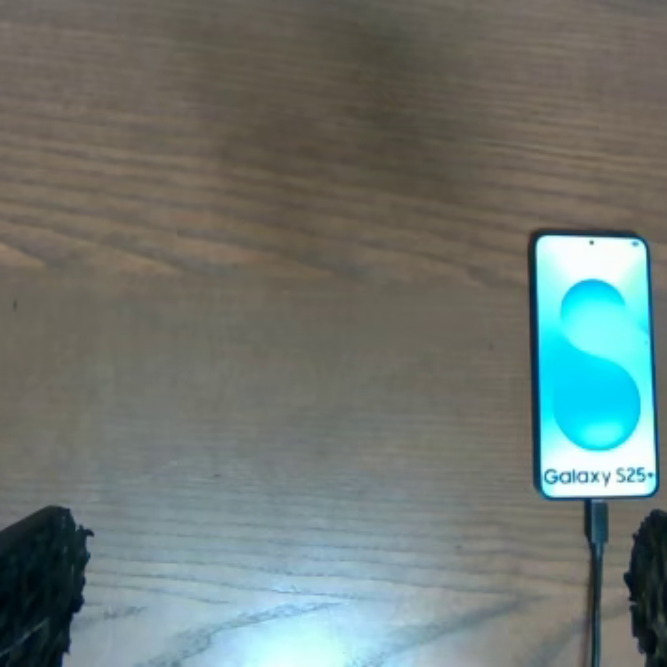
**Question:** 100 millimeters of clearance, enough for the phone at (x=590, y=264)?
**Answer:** yes

